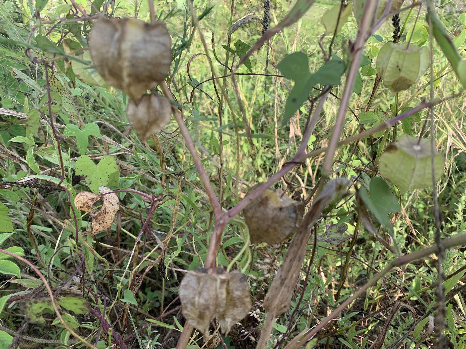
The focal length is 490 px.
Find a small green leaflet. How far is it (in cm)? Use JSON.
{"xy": [306, 79], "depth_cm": 21.3}
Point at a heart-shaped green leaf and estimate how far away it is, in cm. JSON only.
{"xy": [98, 171], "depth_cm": 35.5}
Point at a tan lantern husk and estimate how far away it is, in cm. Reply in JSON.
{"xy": [131, 53], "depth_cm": 20.1}
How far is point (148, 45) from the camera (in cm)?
20.2
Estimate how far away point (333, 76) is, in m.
0.210
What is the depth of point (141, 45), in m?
0.202
